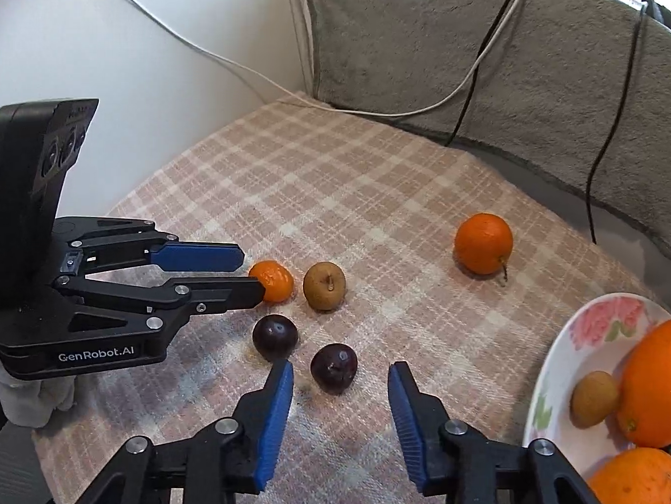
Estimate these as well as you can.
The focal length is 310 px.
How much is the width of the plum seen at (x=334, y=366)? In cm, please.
around 2.4 cm
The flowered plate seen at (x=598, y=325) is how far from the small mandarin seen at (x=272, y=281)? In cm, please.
around 19.2 cm
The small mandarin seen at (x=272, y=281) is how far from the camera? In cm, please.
around 17.5 cm
